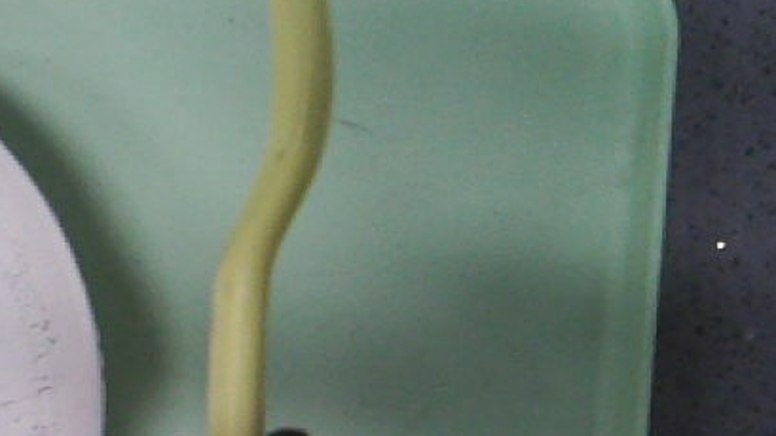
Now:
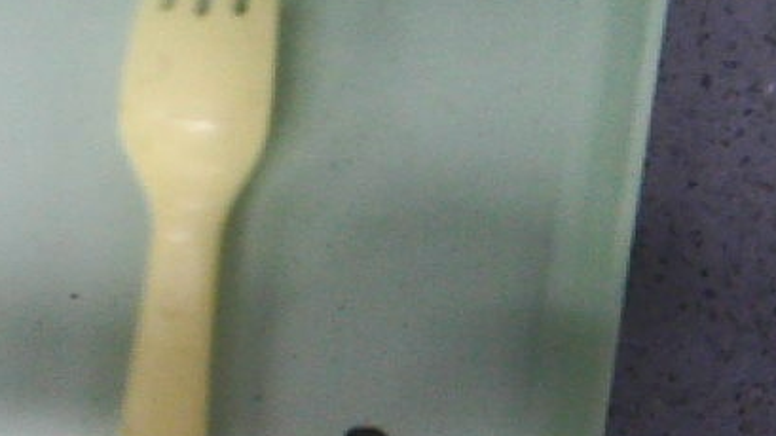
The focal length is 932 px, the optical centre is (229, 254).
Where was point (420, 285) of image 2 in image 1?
out of view
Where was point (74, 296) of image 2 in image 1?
out of view
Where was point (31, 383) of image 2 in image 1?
out of view
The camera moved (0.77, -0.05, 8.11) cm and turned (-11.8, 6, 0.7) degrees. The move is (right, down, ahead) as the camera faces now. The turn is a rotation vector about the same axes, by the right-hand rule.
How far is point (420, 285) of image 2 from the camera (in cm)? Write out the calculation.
In image 1: out of view, so can't triangulate
Depth ≈ 17.7 cm
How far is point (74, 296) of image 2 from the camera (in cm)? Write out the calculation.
In image 1: out of view, so can't triangulate
Depth ≈ 17.0 cm
